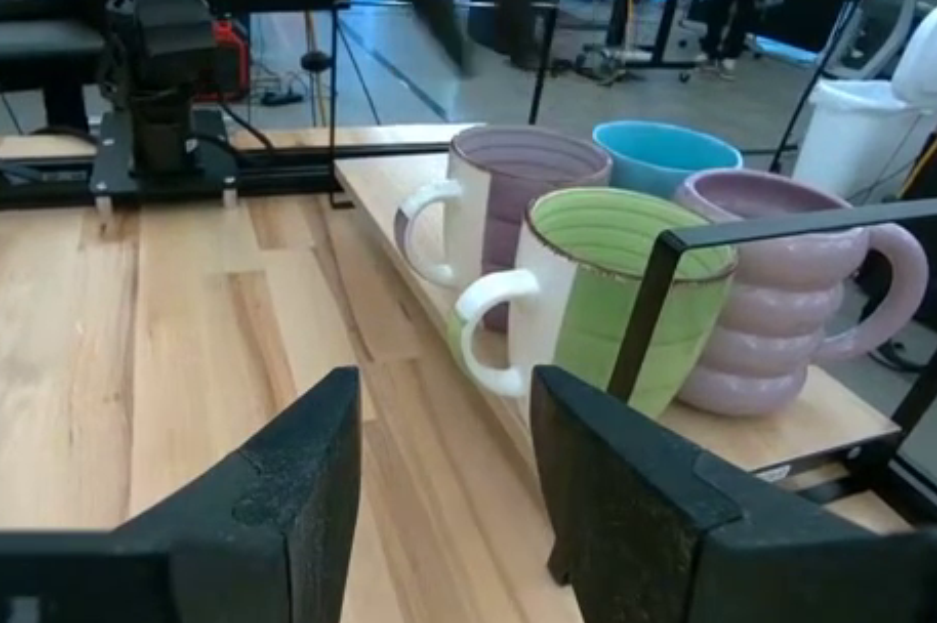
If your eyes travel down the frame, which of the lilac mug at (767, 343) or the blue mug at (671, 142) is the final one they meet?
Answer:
The lilac mug
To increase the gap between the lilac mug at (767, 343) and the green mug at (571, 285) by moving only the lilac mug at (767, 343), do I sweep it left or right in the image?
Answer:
Right
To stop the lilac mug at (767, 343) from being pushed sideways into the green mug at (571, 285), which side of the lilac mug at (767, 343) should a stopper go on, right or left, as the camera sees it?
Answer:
Left
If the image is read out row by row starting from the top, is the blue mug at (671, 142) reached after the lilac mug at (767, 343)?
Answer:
No
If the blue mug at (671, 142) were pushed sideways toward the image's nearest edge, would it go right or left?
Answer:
Right
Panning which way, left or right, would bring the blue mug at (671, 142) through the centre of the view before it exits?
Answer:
Right
